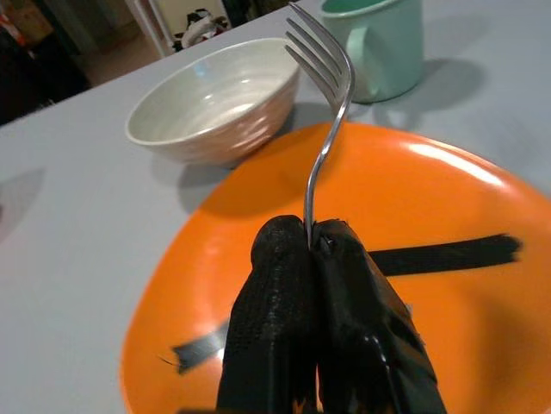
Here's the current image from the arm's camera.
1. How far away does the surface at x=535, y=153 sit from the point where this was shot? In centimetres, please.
Close to 20.5 centimetres.
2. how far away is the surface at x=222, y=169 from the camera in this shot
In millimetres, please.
Looks like 304 millimetres.
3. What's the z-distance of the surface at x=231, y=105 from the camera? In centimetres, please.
Somewhere near 33.5 centimetres.
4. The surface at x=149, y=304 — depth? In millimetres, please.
Around 210 millimetres.
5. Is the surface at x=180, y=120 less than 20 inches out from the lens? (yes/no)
yes
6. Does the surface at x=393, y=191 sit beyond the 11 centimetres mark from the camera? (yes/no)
yes
